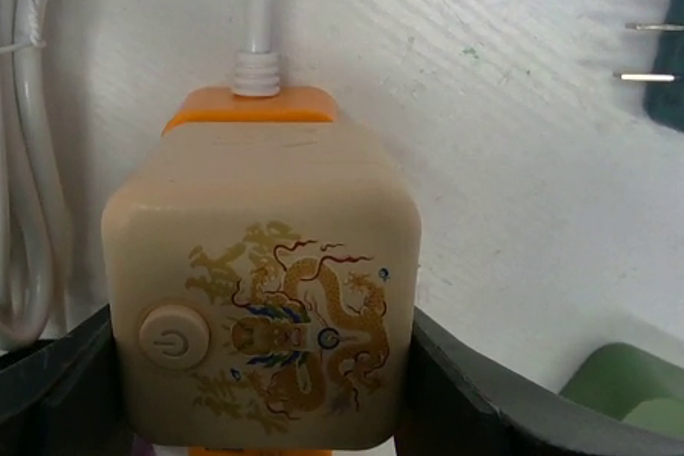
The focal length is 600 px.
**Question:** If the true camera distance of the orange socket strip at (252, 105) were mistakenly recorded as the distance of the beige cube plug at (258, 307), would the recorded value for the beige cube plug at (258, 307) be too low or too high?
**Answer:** Too high

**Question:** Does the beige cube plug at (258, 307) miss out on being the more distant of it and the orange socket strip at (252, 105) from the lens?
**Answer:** Yes

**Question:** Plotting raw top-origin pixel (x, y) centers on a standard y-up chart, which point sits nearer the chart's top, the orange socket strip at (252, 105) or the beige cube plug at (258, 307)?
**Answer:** The beige cube plug

